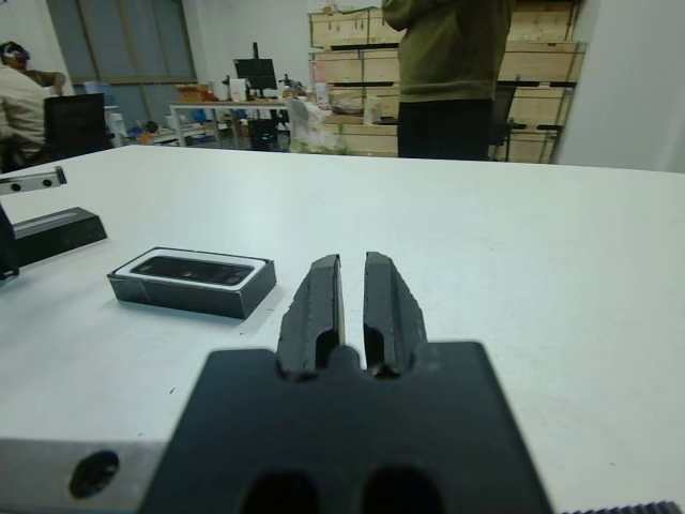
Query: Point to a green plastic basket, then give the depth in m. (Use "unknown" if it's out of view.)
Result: unknown
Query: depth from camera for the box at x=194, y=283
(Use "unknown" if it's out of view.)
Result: approx. 0.22 m
